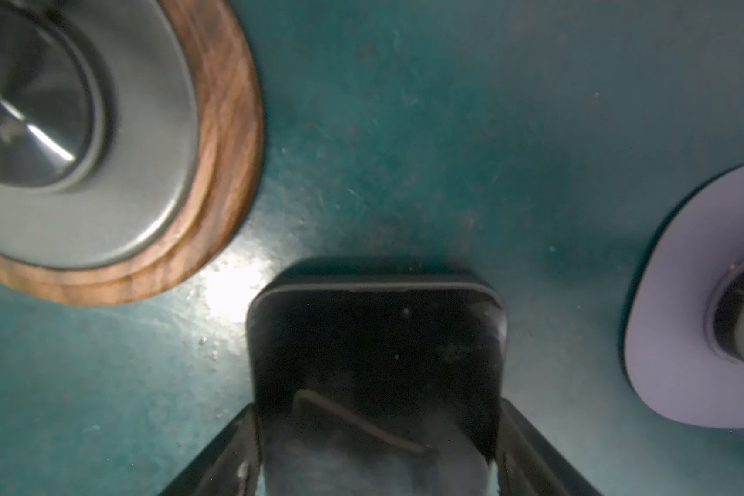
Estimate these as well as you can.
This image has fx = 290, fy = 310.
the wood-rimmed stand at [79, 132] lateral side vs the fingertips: left
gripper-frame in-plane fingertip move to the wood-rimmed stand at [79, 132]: left 2.6 inches, up 3.1 inches
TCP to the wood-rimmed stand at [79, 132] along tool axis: 0.3 inches
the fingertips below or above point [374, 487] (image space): above
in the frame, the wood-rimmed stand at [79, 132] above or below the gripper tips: above
